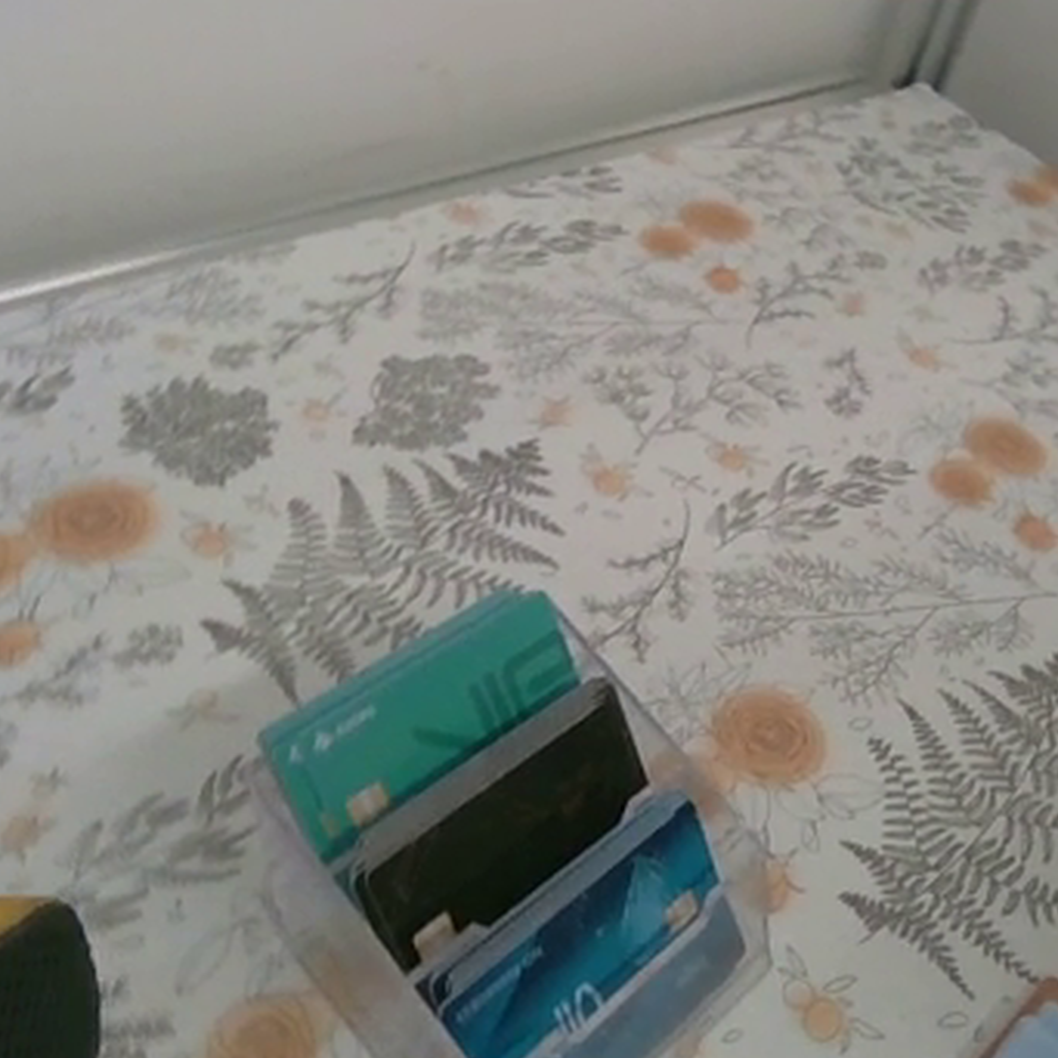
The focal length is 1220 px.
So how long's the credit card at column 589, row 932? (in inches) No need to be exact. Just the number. 3
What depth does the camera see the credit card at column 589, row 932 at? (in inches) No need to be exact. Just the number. 13
